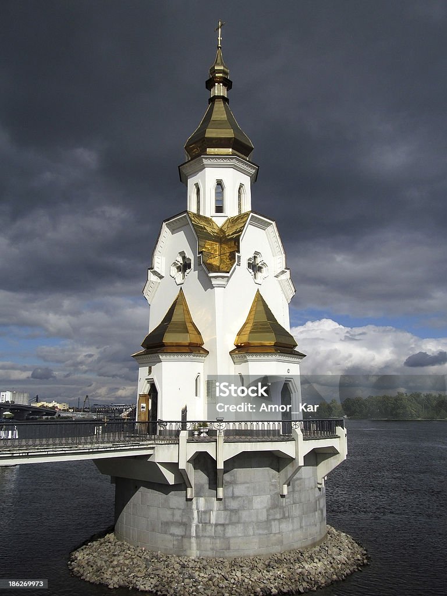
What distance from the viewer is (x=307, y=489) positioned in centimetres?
1877

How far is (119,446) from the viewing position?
616 inches

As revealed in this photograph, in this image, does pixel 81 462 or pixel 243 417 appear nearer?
pixel 243 417

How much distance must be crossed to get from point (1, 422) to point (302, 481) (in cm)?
1123

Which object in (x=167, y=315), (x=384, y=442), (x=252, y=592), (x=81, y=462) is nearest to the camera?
(x=252, y=592)

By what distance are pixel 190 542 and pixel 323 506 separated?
6.20 meters

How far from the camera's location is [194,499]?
1695 centimetres

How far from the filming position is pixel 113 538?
19250 millimetres

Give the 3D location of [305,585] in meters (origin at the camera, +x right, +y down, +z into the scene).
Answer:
(2.79, 9.74, 16.03)

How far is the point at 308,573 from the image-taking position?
16531 mm

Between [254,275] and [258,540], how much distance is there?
40.8 feet

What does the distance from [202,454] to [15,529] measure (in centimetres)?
1287

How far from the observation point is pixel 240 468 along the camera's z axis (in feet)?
56.8

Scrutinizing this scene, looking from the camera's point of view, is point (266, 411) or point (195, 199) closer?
point (266, 411)

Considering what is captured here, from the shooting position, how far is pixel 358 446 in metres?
64.6

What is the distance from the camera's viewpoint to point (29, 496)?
31984 mm

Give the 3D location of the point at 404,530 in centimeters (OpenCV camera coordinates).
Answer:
(902, 1160, 2359)

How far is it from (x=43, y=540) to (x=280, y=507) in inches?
451

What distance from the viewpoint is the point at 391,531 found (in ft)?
76.6

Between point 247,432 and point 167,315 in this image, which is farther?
point 167,315

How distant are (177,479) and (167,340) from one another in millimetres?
6385

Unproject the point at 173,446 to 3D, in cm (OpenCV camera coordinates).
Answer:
(-175, 523, 1664)

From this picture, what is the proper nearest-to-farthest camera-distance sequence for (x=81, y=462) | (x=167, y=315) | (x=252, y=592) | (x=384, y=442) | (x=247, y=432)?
(x=252, y=592), (x=247, y=432), (x=167, y=315), (x=81, y=462), (x=384, y=442)
